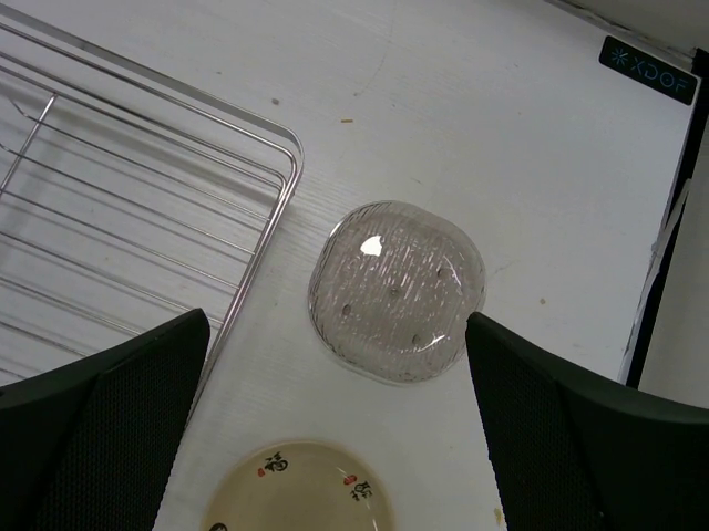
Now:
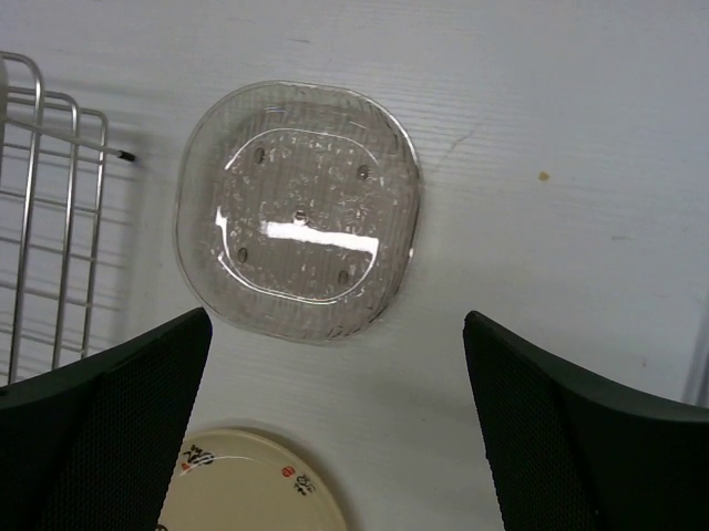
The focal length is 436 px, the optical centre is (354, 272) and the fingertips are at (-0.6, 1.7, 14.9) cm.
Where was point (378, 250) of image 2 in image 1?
[442, 326]
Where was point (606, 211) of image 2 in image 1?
[571, 329]
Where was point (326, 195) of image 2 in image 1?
[412, 282]
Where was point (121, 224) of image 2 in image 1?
[258, 266]
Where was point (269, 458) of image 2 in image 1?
[337, 468]
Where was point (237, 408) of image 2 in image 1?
[316, 426]
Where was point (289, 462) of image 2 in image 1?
[353, 472]
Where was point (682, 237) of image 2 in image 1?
[606, 351]
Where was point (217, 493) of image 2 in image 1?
[283, 497]
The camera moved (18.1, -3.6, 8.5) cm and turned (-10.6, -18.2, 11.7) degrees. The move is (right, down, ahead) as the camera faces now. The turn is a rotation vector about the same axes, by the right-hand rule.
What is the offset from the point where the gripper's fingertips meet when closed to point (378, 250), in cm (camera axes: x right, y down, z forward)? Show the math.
Same point in image 1: (442, 326)
Lens distortion: small
With the camera's turn undone = (442, 326) rotated by (10.6, 18.2, -11.7) degrees = (603, 210)
Shift in x = 603 - 378 = 225 px
Pixels from centre = 603 - 354 = 249 px
Depth = (focal length * move right - pixels from centre * move ahead) / shift = (436 * 18.1 - 249 * 8.5) / 225 = (7891.6 - 2116.5) / 225 = 5775.1 / 225 = 25.7 cm
Right of the camera = (x - centre x) * depth / focal length = (378 - 354) * 25.7 / 436 = 1.4 cm
Down from the camera = (y - centre y) * depth / focal length = (250 - 272) * 25.7 / 436 = -1.3 cm
Offset = (right, down, depth) - fingertips = (1.4, -1.3, 25.7) - (-0.6, 1.7, 14.9) = (2.0, -3.0, 10.8) cm
Between the fingers? no
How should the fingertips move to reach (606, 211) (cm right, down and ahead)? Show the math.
Same point in image 1: (571, 329)
Lens distortion: small
With the camera's turn undone = (571, 329) rotated by (10.6, 18.2, -11.7) degrees = (786, 178)
Shift in x = 786 - 606 = 180 px
Pixels from centre = 786 - 354 = 432 px
Depth = (focal length * move right - pixels from centre * move ahead) / shift = (436 * 18.1 - 432 * 8.5) / 180 = (7891.6 - 3672) / 180 = 4219.6 / 180 = 23.4 cm
Right of the camera ~ 13.7 cm
Down from the camera ~ -3.3 cm
Offset = (right, down, depth) - fingertips = (13.7, -3.3, 23.4) - (-0.6, 1.7, 14.9) = (14.3, -5.0, 8.5) cm
Between the fingers? no
